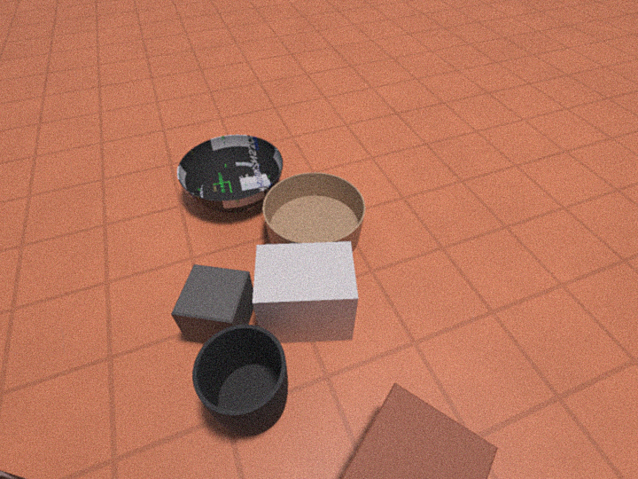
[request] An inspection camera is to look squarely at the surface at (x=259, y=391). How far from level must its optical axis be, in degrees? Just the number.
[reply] 90
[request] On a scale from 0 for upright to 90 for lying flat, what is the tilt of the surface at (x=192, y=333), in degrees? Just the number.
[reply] 0
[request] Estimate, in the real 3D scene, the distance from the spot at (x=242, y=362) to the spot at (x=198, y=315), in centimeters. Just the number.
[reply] 3.8
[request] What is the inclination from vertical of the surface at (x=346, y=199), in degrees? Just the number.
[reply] 5
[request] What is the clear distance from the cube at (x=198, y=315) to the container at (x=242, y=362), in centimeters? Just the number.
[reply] 0.8
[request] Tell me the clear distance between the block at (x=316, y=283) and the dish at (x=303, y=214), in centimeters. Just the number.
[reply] 1.4
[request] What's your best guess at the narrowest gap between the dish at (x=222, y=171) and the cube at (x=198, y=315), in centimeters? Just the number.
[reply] 6.2
